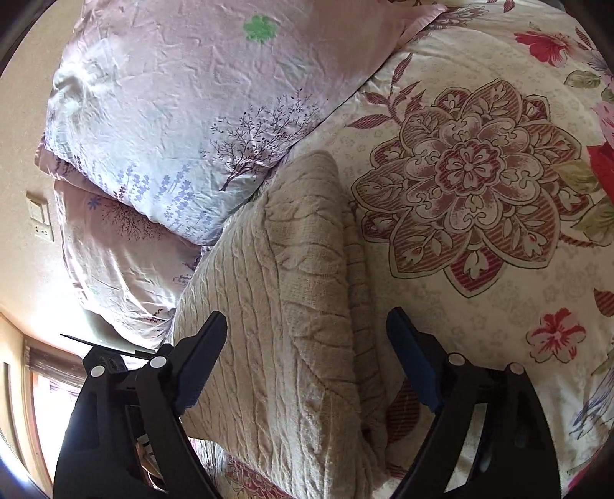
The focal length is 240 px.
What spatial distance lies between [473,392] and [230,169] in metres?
0.252

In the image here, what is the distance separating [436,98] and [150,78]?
218 mm

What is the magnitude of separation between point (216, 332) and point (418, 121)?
0.174 m

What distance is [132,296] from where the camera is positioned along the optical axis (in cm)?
34.0

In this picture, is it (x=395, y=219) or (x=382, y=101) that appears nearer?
(x=395, y=219)

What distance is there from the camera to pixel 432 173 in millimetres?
118

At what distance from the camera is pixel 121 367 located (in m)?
0.238

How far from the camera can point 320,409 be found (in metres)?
0.074

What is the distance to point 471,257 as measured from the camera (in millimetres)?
91

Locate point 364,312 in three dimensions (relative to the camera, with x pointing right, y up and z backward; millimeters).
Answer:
(31, -33, -120)

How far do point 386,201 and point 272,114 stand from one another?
0.410 ft

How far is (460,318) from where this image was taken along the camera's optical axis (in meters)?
0.087

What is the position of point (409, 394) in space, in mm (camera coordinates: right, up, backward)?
(49, -69, -90)

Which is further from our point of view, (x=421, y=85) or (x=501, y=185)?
(x=421, y=85)

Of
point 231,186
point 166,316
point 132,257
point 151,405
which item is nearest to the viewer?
point 151,405

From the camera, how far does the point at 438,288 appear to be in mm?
100

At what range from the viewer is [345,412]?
0.073m

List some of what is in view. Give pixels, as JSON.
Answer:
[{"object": "sweater", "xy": [299, 307]}]
